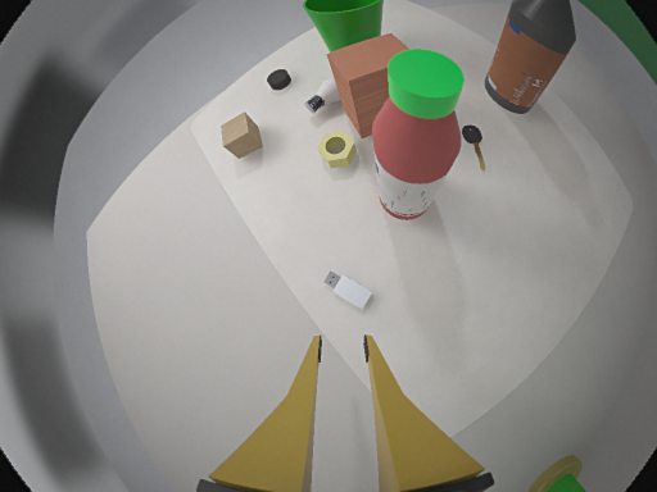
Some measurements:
more remote of the bottle seen at (418,133) and the bulb seen at (324,96) = the bulb
nearest to cam (the point at (148,372)|the cube seen at (241,136)) = the cube seen at (241,136)
depth of the nut seen at (335,141) = 22.7 cm
camera depth of the key seen at (475,140) = 19.8 cm
viewer distance to the cap seen at (279,80) = 25.1 cm
the box seen at (365,78) z distance from camera = 14.8 cm
the point at (184,60) depth = 152.3 cm
direct distance the USB stick seen at (348,288)–the nut seen at (335,141) = 14.5 cm
